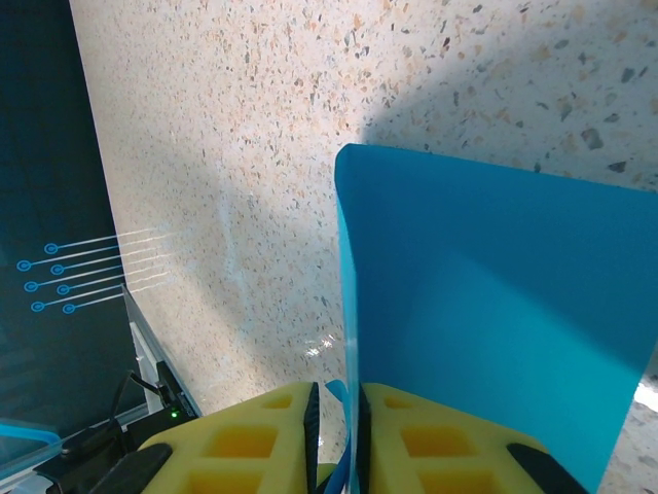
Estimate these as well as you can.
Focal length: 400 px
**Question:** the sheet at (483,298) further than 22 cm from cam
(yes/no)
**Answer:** no

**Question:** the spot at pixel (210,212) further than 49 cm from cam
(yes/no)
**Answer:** no

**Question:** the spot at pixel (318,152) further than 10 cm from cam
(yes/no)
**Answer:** yes

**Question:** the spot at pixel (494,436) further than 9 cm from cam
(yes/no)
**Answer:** no

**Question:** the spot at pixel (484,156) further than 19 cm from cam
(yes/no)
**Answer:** no

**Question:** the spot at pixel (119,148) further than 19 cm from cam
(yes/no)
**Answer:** yes

